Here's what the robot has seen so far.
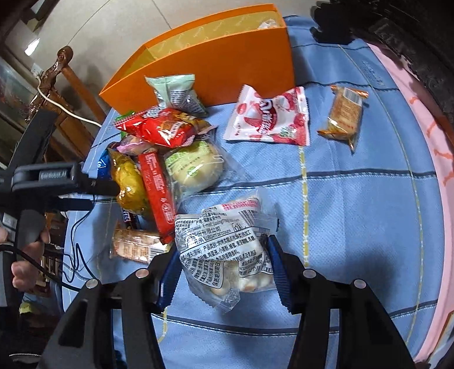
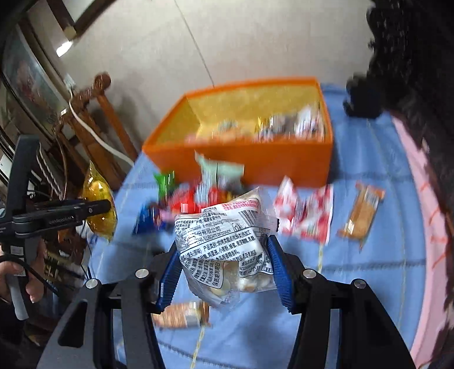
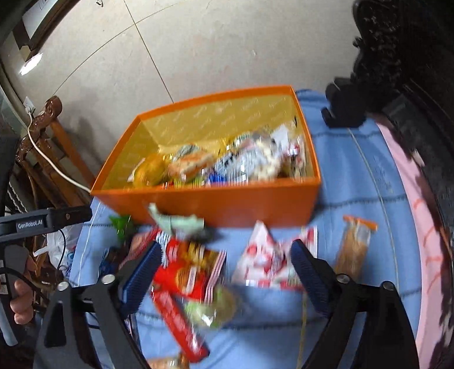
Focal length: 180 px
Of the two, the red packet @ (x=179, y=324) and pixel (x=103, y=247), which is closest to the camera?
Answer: The red packet @ (x=179, y=324)
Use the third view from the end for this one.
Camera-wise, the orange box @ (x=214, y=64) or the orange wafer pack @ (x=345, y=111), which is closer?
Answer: The orange wafer pack
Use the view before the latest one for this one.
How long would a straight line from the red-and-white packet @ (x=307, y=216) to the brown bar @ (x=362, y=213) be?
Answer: 8.9cm
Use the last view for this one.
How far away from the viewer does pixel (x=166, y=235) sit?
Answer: 23.3cm
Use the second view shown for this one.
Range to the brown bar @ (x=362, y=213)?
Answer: 21.1cm
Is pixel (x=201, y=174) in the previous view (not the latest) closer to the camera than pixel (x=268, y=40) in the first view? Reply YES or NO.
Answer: NO
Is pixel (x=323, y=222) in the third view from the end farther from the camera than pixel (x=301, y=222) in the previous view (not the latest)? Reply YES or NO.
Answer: NO
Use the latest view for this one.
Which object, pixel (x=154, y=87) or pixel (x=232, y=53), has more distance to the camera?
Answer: Pixel (x=154, y=87)
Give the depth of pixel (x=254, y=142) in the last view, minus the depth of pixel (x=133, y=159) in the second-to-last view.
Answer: -32.6cm
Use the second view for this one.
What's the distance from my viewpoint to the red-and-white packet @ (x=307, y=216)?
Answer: 25.4cm
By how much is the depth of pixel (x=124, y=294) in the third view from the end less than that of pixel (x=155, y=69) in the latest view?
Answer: 29.4cm
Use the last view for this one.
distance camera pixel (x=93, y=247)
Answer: 31.1cm
